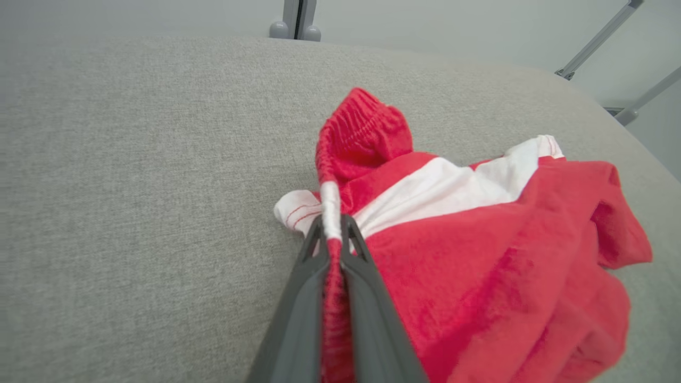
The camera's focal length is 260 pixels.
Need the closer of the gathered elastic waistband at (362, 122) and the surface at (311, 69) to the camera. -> gathered elastic waistband at (362, 122)
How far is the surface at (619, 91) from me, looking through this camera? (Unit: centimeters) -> 123.4
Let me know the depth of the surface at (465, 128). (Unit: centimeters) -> 25.1
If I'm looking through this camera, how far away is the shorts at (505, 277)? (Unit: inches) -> 4.8
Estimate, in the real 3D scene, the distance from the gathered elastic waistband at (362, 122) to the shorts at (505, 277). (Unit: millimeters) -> 100
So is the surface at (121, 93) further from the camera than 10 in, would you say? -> No.
